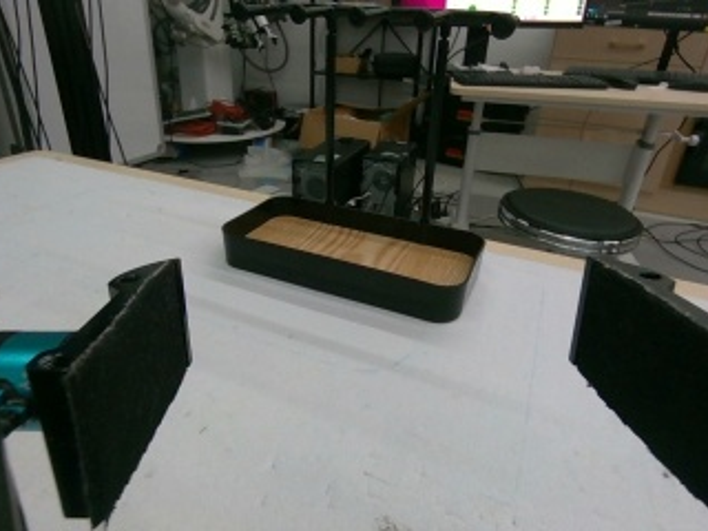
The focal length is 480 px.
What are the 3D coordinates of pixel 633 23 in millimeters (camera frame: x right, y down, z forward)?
(839, -729, 1482)

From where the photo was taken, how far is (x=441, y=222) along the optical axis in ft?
6.568

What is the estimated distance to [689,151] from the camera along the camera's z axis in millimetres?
2079

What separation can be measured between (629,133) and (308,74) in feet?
6.288

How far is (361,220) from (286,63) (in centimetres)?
301.4

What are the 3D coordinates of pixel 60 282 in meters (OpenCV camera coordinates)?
(-0.220, 0.013, 0.348)

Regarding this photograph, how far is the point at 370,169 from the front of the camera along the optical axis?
5.726 ft

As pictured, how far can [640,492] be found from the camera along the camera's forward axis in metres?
0.218

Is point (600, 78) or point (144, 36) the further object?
point (144, 36)

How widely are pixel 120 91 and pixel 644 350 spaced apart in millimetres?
2735

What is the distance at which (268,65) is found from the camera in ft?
10.346

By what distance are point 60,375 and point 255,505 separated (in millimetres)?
166

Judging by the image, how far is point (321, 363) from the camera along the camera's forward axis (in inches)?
11.18

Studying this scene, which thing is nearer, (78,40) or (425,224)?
(425,224)

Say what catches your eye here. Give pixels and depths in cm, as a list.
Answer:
- black tray (348, 286): 34.2 cm

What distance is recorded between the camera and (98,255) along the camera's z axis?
0.388m

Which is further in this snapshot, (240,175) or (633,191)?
(240,175)

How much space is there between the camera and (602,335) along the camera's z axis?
96 mm
